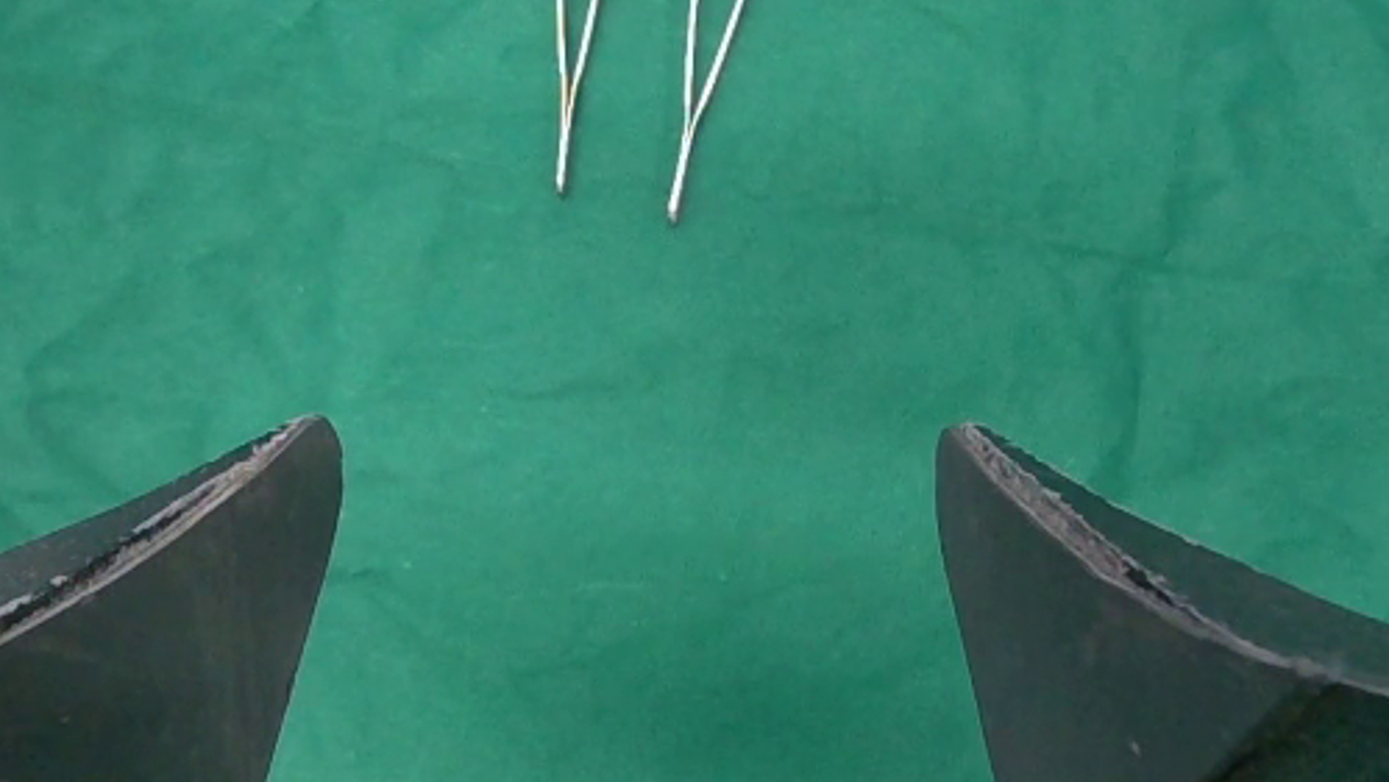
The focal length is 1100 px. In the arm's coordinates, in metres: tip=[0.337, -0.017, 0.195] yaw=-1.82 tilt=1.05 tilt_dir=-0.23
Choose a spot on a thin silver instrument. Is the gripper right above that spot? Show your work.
Thin silver instrument: pixel (566, 70)
Going straight down, the gripper lands at: (693, 477)
Offset right in the image ~ -0.040 m
Offset up in the image ~ 0.125 m
Image right, in the arm's axes = (cos(yaw), sin(yaw)) = (cos(-1.82), sin(-1.82)) = (-0.247, -0.969)
Image up, in the arm's axes = (-sin(yaw), cos(yaw)) = (0.969, -0.247)
Move = offset right * image right + offset up * image up = -0.040 * (-0.247, -0.969) + 0.125 * (0.969, -0.247) = (0.131, 0.008) m
New position = tip + move = (0.337, -0.017) + (0.131, 0.008) = (0.468, -0.009) m
Length of the move = sqrt(0.131**2 + 0.008**2) = 0.131 m
Lined up (within 0.02 m)? 0.131 >= 0.02, so no
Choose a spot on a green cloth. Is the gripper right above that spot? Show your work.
Green cloth: pixel (1137, 132)
Going straight down, the gripper lands at: (693, 477)
Offset right in the image ~ 0.134 m
Offset up in the image ~ 0.103 m
Image right, in the arm's axes = (cos(yaw), sin(yaw)) = (cos(-1.82), sin(-1.82)) = (-0.247, -0.969)
Image up, in the arm's axes = (-sin(yaw), cos(yaw)) = (0.969, -0.247)
Move = offset right * image right + offset up * image up = 0.134 * (-0.247, -0.969) + 0.103 * (0.969, -0.247) = (0.067, -0.155) m
New position = tip + move = (0.337, -0.017) + (0.067, -0.155) = (0.404, -0.172) m
Length of the move = sqrt(0.067**2 + (-0.155)**2) = 0.169 m
Lined up (within 0.02 m)? 0.169 >= 0.02, so no
